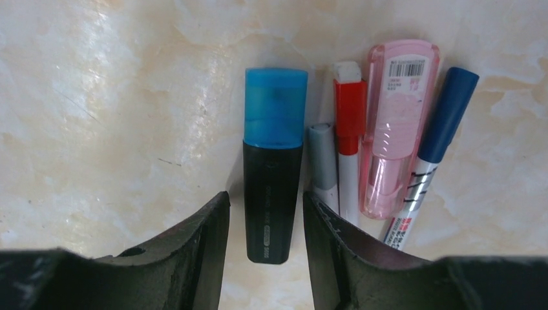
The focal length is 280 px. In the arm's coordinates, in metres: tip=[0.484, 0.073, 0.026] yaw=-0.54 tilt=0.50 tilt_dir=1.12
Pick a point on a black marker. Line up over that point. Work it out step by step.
Black marker: pixel (273, 193)
Spot straight below the gripper: (266, 195)
Gap right in the picture ≈ 0.005 m
Gap up in the picture ≈ 0.010 m
Picture right, in the arm's axes = (cos(yaw), sin(yaw)) = (cos(-0.54), sin(-0.54)) = (0.858, -0.514)
Picture up, in the arm's axes = (-sin(yaw), cos(yaw)) = (0.514, 0.858)
Move = gap right * picture right + gap up * picture up = 0.005 * (0.858, -0.514) + 0.010 * (0.514, 0.858) = (0.009, 0.006) m
New position = tip + move = (0.484, 0.073) + (0.009, 0.006) = (0.493, 0.079) m
Length of the move = sqrt(0.009^2 + 0.006^2) = 0.011 m
Lined up already (within 0.02 m)? 0.011 < 0.02, so yes
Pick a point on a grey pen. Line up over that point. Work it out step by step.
Grey pen: pixel (321, 155)
Spot straight below the gripper: (266, 195)
Gap right in the picture ≈ 0.026 m
Gap up in the picture ≈ 0.027 m
Picture right, in the arm's axes = (cos(yaw), sin(yaw)) = (cos(-0.54), sin(-0.54)) = (0.858, -0.514)
Picture up, in the arm's axes = (-sin(yaw), cos(yaw)) = (0.514, 0.858)
Move = gap right * picture right + gap up * picture up = 0.026 * (0.858, -0.514) + 0.027 * (0.514, 0.858) = (0.036, 0.010) m
New position = tip + move = (0.484, 0.073) + (0.036, 0.010) = (0.520, 0.083) m
Length of the move = sqrt(0.036^2 + 0.010^2) = 0.037 m
Lined up already (within 0.02 m)? 0.037 >= 0.02, so no
